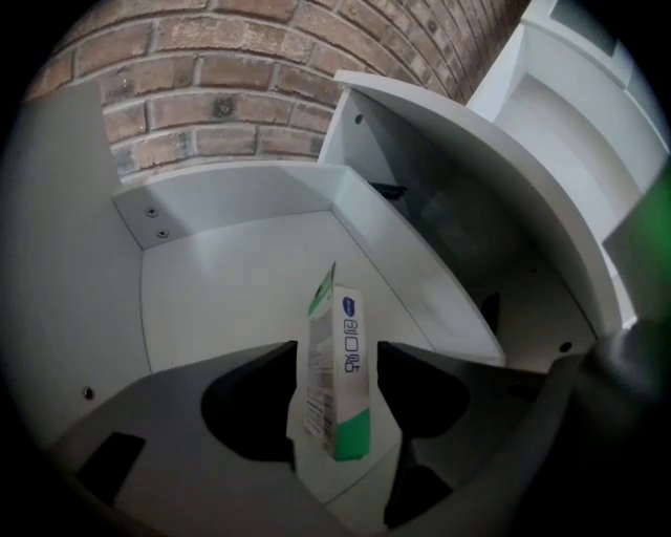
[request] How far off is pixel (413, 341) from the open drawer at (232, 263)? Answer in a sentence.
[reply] The distance from the open drawer at (232, 263) to pixel (413, 341) is 24.5 centimeters.
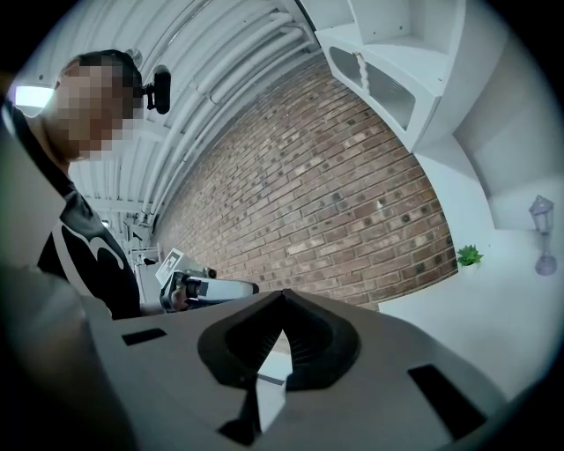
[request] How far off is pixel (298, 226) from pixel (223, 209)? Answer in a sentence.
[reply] The distance from pixel (223, 209) to pixel (298, 226) is 71.8 centimeters.
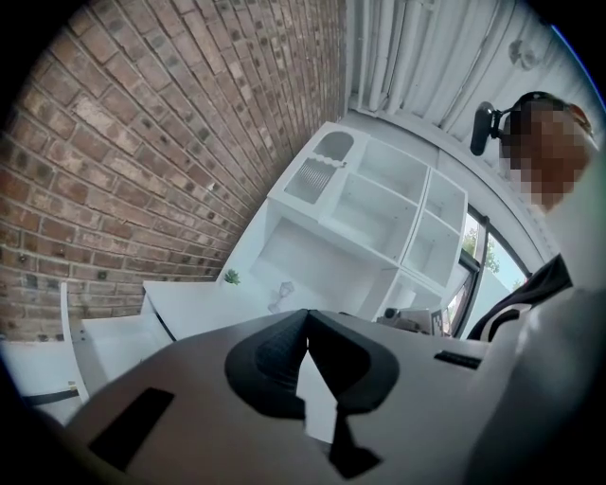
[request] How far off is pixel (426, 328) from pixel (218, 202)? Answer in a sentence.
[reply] The distance from pixel (218, 202) to pixel (426, 328) is 78.5 centimeters.
